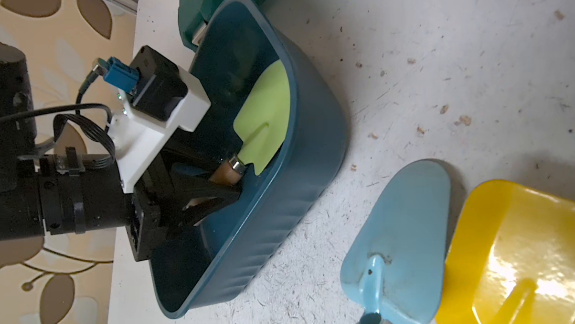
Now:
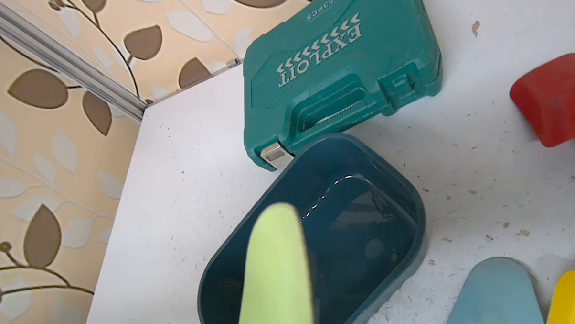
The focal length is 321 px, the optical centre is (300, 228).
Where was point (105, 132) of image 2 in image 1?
[107, 36]
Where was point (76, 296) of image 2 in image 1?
hidden
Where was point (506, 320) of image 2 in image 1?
[397, 250]
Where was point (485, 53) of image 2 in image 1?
out of view
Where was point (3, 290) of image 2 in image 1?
hidden
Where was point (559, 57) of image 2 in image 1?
out of view
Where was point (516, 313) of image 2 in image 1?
[414, 240]
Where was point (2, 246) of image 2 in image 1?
hidden
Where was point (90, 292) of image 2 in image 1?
hidden
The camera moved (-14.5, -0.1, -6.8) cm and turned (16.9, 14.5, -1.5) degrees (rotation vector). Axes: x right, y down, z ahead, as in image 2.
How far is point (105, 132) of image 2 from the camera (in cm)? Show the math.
In image 1: (107, 36)
Lens distortion: small, but non-square pixels can throw off triangulation
Depth ≈ 72.4 cm
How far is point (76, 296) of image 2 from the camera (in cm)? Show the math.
In image 1: hidden, so can't triangulate
Depth ≈ 65.9 cm
